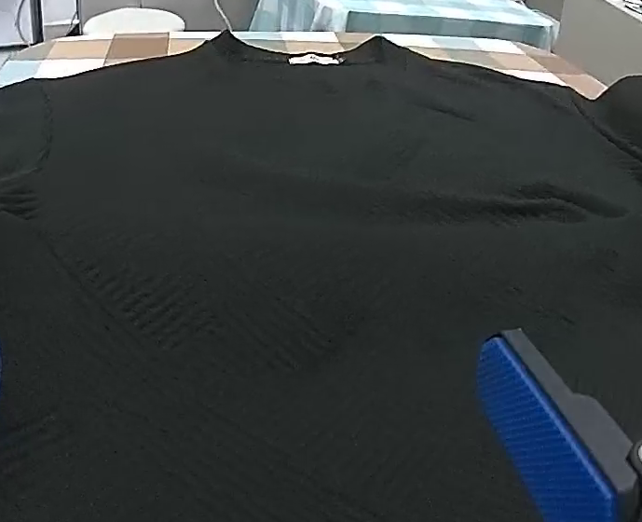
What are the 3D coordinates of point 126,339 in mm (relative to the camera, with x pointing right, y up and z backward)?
(-103, -45, -297)

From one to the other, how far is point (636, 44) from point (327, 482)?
105.6cm

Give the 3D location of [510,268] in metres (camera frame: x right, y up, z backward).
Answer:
(0.129, -0.008, -0.379)

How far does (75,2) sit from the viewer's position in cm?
178.8

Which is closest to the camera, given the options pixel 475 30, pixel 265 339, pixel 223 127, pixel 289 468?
pixel 289 468

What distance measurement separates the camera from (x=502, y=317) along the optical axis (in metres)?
0.347

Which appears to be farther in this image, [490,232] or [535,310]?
[490,232]

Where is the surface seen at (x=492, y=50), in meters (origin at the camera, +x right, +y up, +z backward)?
(0.263, 0.301, -0.790)

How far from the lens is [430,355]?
323 mm

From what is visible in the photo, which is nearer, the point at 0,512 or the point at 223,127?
the point at 0,512

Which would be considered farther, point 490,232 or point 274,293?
point 490,232

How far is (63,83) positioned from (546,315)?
504 mm

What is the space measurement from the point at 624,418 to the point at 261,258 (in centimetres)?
24.4

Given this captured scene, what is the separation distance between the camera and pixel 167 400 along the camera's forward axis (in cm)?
27.7

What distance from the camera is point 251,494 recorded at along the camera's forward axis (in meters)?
0.247

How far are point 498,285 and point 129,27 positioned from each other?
163.4 cm

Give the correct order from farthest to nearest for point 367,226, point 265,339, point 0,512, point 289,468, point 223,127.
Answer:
point 223,127 > point 367,226 > point 265,339 > point 289,468 > point 0,512

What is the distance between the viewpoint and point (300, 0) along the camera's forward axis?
1467 mm

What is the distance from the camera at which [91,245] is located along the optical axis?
13.44 inches

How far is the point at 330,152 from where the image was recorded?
0.489 metres

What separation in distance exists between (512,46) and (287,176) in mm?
571

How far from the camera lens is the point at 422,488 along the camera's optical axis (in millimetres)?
258

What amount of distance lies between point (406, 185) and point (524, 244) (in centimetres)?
11.0
